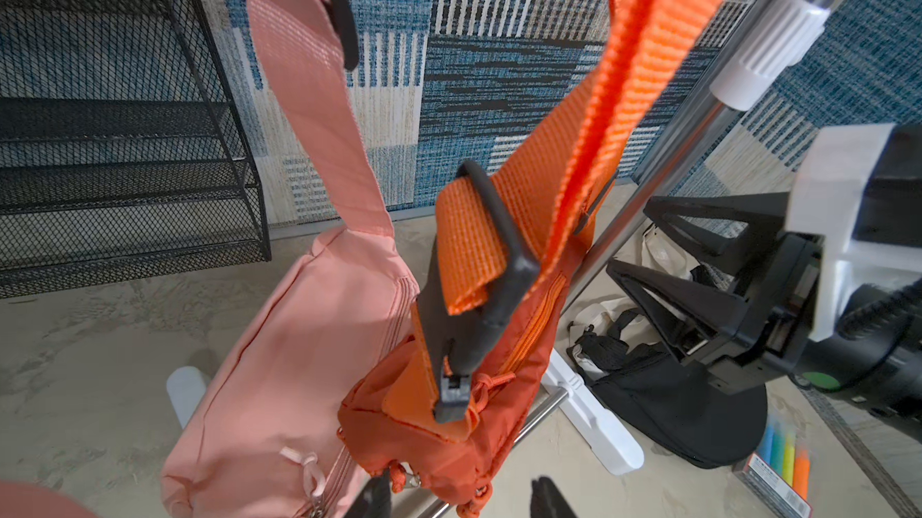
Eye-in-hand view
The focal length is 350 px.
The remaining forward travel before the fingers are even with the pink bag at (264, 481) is 9.9 cm.
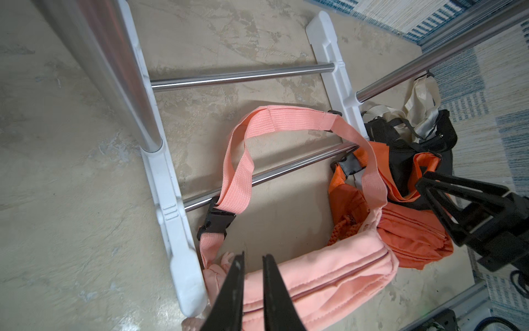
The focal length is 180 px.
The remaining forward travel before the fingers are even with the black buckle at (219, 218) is 12.5 cm.
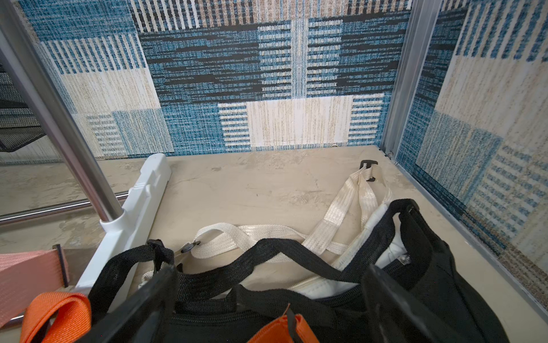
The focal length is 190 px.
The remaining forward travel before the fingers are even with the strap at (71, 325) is 1.8 cm.
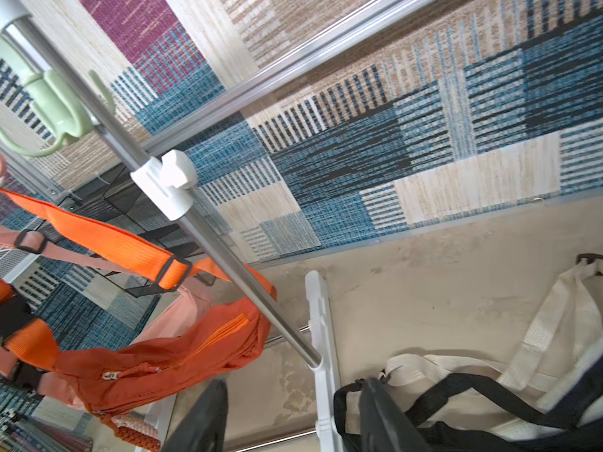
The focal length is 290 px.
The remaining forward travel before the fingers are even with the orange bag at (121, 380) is 19.3 cm.
